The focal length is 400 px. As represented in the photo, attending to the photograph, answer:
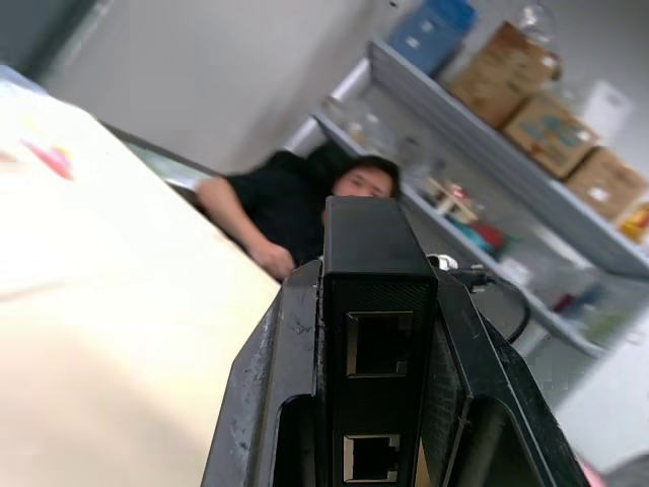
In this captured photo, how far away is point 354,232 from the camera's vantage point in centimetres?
8.9

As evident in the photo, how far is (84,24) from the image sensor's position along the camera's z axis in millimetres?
910

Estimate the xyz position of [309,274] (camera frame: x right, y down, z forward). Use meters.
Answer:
(-0.003, 0.006, 0.086)

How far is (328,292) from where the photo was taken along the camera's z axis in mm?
71

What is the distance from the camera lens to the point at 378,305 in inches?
2.82

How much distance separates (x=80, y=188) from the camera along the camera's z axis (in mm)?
495

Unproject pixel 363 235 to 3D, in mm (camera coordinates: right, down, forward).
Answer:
(9, -2, 87)

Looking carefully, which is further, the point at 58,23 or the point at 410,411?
the point at 58,23

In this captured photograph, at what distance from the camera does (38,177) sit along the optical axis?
44.2cm

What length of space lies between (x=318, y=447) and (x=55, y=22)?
1.161 m

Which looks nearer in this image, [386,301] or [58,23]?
[386,301]

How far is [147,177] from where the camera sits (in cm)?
73.9

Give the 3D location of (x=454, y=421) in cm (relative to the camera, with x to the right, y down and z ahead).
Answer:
(2.0, 2.7, 6.1)

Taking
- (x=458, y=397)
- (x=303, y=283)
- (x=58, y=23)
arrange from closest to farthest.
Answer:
(x=458, y=397) < (x=303, y=283) < (x=58, y=23)

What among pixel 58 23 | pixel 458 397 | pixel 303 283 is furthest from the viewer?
pixel 58 23

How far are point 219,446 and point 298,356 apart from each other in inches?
0.66

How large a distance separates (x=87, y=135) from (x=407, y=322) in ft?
2.469

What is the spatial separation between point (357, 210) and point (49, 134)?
2.010ft

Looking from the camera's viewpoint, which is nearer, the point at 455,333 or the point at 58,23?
the point at 455,333

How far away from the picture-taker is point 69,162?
20.84 inches

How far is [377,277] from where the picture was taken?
71mm

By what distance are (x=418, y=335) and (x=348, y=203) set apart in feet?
0.149
